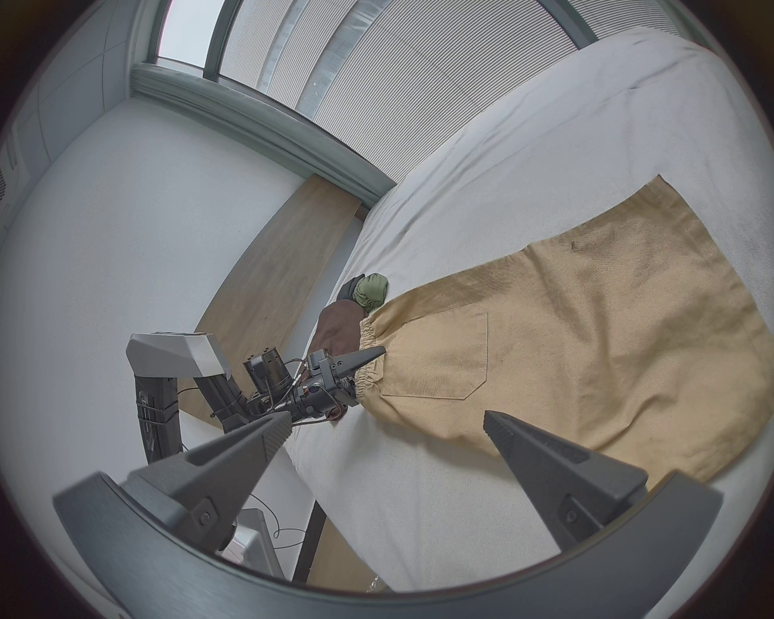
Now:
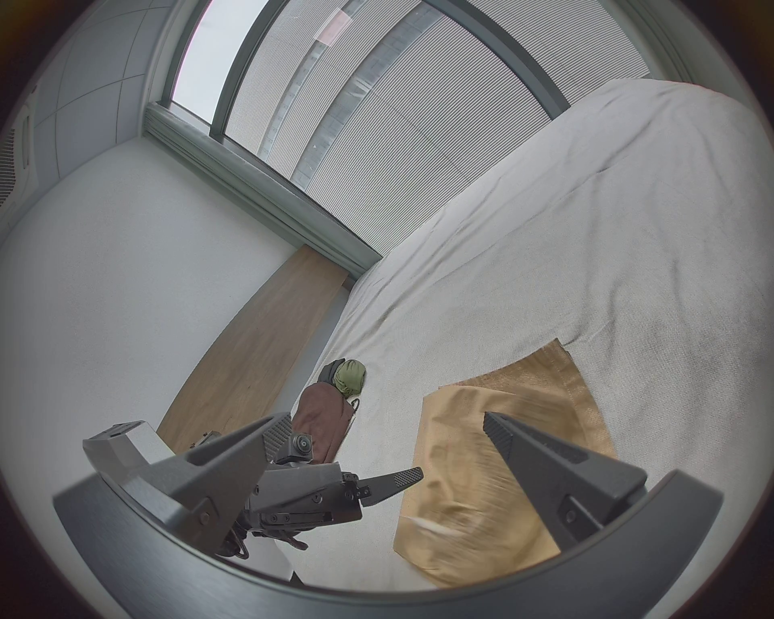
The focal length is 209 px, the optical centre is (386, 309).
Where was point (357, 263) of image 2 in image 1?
[371, 190]
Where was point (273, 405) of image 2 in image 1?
[292, 334]
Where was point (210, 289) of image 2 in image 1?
[219, 226]
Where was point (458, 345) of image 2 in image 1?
[495, 234]
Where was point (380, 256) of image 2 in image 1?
[394, 183]
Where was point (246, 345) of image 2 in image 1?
[261, 276]
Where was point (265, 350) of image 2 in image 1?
[280, 280]
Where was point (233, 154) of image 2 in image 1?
[230, 90]
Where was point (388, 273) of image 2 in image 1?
[406, 193]
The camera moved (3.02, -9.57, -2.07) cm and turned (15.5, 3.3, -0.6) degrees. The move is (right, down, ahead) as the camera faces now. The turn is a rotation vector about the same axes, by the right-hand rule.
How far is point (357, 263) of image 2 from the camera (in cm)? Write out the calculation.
In image 1: (371, 190)
Lens distortion: too large to triangulate
Depth ≈ 143.4 cm
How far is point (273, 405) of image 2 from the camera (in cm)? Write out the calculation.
In image 1: (292, 334)
Lens distortion: too large to triangulate
Depth ≈ 83.9 cm
